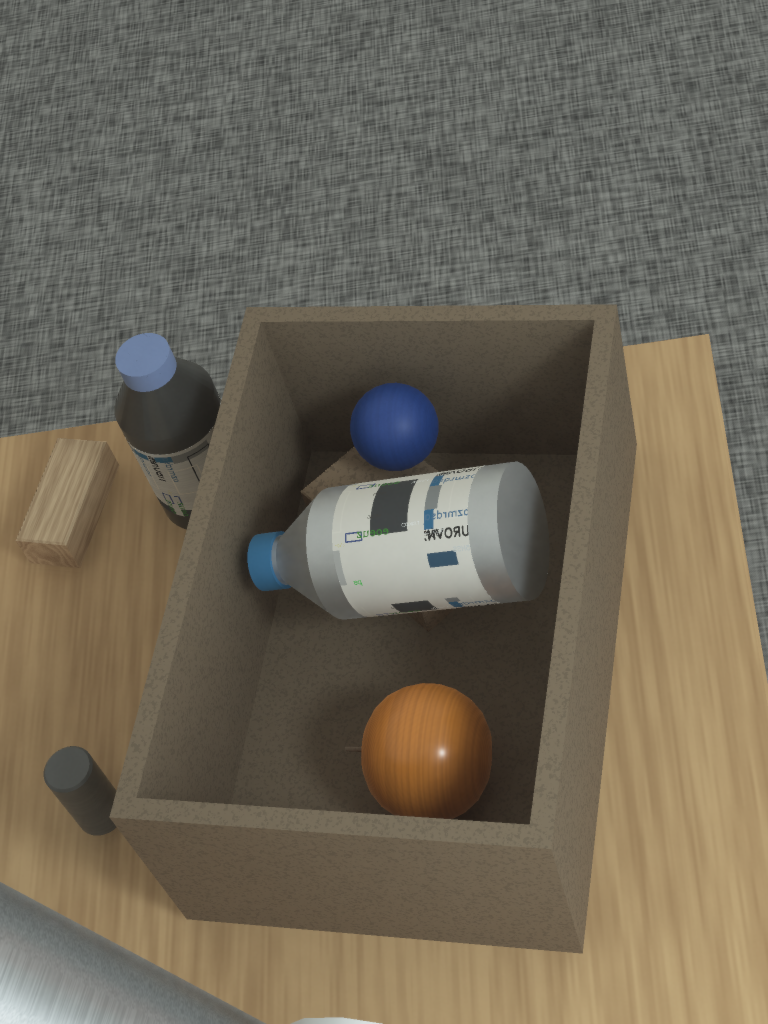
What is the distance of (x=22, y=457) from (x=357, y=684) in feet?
0.927

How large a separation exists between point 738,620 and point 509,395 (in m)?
0.173

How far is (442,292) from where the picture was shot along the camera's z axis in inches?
81.69

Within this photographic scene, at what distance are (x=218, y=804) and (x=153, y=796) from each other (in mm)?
44

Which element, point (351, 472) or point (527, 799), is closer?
point (527, 799)

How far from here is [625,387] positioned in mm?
946

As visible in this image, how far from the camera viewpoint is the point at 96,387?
2.100 m

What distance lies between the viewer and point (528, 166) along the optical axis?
216.4 cm

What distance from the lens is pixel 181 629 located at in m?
0.846

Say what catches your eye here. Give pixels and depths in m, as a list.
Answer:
- bottle (413,544): 0.847 m

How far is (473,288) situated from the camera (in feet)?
6.787

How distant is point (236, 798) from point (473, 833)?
0.202 m

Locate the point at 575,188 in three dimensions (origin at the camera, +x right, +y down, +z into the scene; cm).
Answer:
(23.0, -38.9, 212.7)

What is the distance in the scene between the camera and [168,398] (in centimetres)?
94.9

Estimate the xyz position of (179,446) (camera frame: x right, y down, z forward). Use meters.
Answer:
(-0.111, -0.036, 0.963)

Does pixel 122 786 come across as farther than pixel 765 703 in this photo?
No

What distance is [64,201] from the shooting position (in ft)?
7.541
